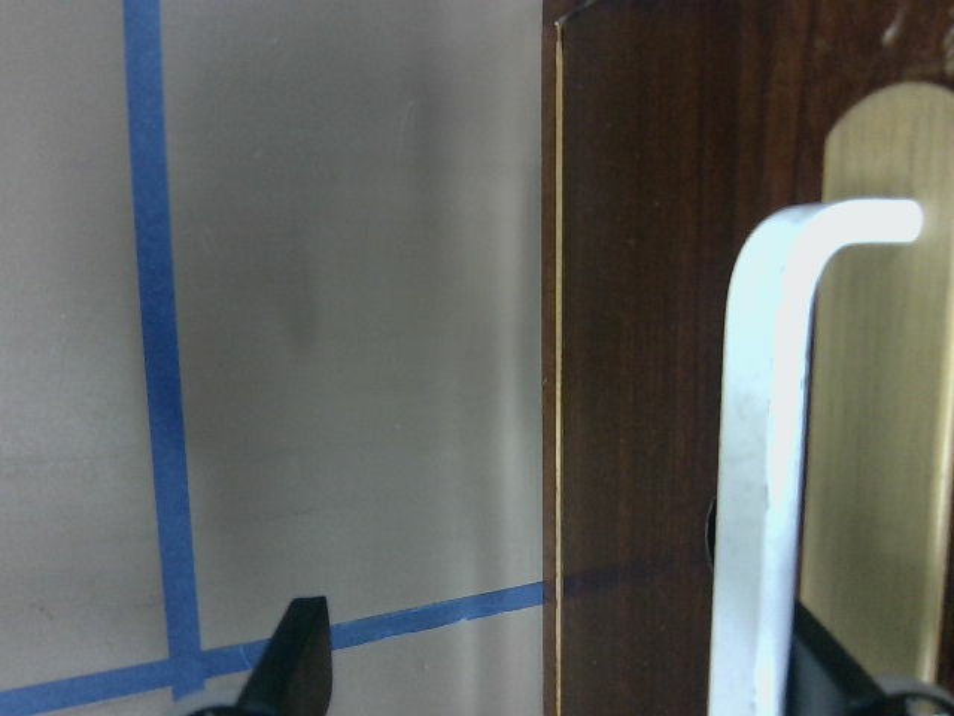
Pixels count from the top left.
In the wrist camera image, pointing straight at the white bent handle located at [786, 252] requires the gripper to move up.
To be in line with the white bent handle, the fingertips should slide four centimetres to the right.
